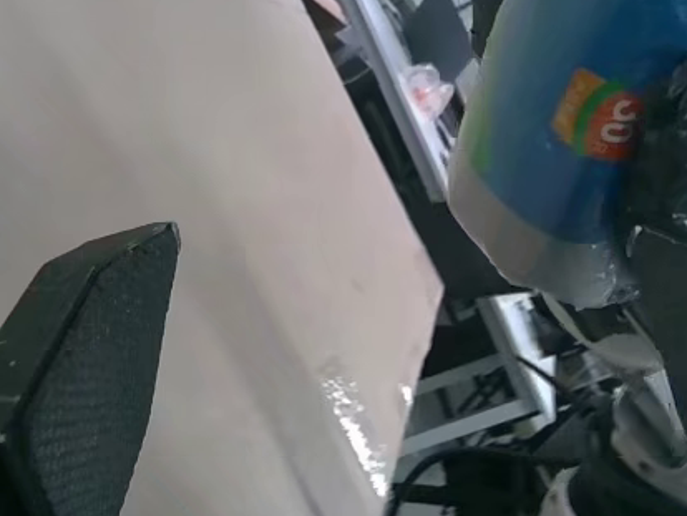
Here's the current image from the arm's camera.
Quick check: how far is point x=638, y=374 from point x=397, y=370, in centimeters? 22.5 centimeters.
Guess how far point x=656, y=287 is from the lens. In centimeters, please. 9.1 centimeters.
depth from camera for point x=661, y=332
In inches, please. 3.5 inches.
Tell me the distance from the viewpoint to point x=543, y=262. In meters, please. 0.118 meters.
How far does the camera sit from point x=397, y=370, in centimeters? 42.0 centimeters.
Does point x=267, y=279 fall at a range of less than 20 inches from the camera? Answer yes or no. Yes.
